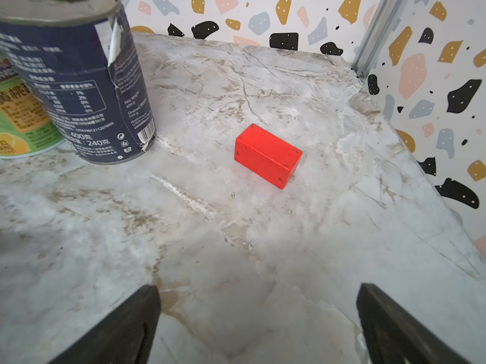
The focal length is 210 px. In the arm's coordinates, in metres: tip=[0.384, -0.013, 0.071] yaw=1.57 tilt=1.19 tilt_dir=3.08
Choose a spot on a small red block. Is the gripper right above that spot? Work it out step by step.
Small red block: pixel (263, 153)
Spot straight below the gripper: (249, 319)
Error right in the picture: about 0.005 m
Error up in the picture: about 0.114 m
Picture right, in the arm's axes = (cos(yaw), sin(yaw)) = (cos(1.57), sin(1.57)) = (0.001, 1.000)
Picture up, in the arm's axes = (-sin(yaw), cos(yaw)) = (-1.000, 0.001)
Move = error right * picture right + error up * picture up = 0.005 * (0.001, 1.000) + 0.114 * (-1.000, 0.001) = (-0.114, 0.005) m
Target = tip + move = (0.384, -0.013) + (-0.114, 0.005) = (0.270, -0.008) m
Distance to move = sqrt((-0.114)^2 + 0.005^2) = 0.114 m
Lined up (within 0.02 m)? 0.114 >= 0.02, so no
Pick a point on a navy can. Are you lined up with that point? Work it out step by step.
Navy can: pixel (62, 36)
Spot straight below the gripper: (249, 319)
Error right in the picture: about -0.119 m
Error up in the picture: about 0.107 m
Picture right, in the arm's axes = (cos(yaw), sin(yaw)) = (cos(1.57), sin(1.57)) = (0.001, 1.000)
Picture up, in the arm's axes = (-sin(yaw), cos(yaw)) = (-1.000, 0.001)
Move = error right * picture right + error up * picture up = -0.119 * (0.001, 1.000) + 0.107 * (-1.000, 0.001) = (-0.107, -0.119) m
Target = tip + move = (0.384, -0.013) + (-0.107, -0.119) = (0.277, -0.132) m
Distance to move = sqrt((-0.107)^2 + (-0.119)^2) = 0.160 m
Lined up (within 0.02 m)? 0.160 >= 0.02, so no
